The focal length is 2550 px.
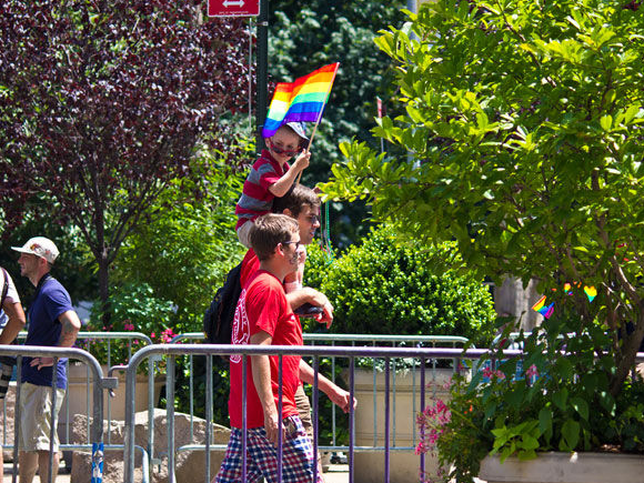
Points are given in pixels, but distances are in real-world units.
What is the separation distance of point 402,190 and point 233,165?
1977 centimetres

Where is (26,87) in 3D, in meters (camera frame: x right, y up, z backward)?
(-3.39, 1.77, -29.22)

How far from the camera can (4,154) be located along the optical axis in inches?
1164

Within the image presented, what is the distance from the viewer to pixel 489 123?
969cm

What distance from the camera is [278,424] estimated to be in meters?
11.2

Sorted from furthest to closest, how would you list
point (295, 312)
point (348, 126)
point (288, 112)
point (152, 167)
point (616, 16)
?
point (348, 126)
point (152, 167)
point (288, 112)
point (295, 312)
point (616, 16)

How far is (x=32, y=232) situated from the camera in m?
41.7

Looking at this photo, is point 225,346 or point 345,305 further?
point 345,305

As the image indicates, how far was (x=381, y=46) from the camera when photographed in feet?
33.9

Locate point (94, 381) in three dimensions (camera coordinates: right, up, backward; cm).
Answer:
(-103, -64, -1159)

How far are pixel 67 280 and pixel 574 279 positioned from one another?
38650 mm

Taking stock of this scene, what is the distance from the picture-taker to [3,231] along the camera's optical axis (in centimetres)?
3411

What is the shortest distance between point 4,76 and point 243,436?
58.9 feet

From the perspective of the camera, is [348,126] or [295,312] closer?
[295,312]

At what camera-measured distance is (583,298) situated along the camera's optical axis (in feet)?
35.0

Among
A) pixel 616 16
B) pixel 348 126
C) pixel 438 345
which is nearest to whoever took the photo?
pixel 616 16

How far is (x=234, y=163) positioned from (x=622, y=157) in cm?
2061

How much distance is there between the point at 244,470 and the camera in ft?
37.3

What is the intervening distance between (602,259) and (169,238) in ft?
62.4

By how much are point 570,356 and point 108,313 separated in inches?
664

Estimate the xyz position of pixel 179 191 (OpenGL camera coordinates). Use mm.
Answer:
(-1694, 594, -30320)

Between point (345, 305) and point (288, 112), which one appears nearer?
point (288, 112)

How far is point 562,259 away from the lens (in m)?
10.5
